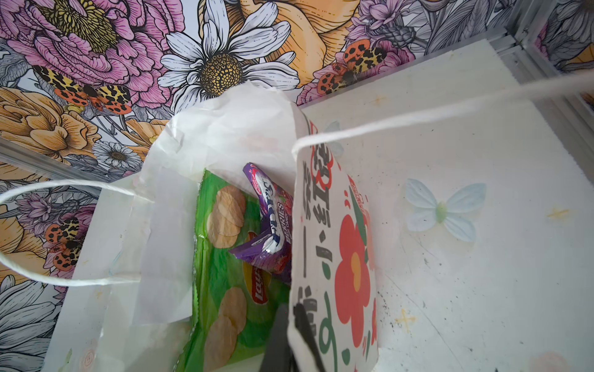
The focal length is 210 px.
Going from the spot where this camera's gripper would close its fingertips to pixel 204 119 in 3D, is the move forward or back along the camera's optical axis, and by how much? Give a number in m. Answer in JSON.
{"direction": "forward", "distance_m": 0.081}

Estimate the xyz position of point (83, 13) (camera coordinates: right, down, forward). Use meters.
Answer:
(-0.337, -0.280, 0.339)

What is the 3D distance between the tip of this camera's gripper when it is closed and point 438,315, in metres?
0.281

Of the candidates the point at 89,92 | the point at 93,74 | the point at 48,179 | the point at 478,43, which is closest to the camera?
the point at 478,43

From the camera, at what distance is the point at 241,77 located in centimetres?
45.2

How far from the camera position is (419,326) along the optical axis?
0.276 m

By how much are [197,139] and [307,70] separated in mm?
359

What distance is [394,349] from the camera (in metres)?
0.277

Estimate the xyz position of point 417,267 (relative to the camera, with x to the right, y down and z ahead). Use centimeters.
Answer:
(18.2, 9.5, 30.0)

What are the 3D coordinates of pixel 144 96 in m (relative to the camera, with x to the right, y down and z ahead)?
(-0.334, -0.215, 0.472)

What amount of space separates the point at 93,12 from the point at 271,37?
0.943ft

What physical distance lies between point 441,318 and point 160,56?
61.7 centimetres

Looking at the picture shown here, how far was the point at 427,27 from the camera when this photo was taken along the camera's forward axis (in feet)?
1.302

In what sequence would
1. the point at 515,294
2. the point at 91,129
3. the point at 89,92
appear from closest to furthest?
the point at 515,294, the point at 89,92, the point at 91,129

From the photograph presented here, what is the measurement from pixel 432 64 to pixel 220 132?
451mm

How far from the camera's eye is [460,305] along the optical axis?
0.268 meters

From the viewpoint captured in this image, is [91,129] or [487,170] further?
[91,129]

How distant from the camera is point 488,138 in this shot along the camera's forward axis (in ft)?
1.065

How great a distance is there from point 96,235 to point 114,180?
0.210 meters

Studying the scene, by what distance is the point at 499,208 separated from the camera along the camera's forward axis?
28.8 cm

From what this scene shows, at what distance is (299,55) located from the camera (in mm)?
421

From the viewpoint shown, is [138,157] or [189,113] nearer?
[189,113]

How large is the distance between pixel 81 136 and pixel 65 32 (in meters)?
0.288

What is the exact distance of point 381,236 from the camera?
13.06 inches

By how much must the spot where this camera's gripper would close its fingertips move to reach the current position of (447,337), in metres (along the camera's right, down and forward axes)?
(0.200, 0.114, 0.167)

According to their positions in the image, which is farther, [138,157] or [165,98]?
[138,157]

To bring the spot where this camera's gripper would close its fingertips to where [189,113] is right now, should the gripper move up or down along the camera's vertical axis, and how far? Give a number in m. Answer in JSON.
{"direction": "up", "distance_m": 0.117}
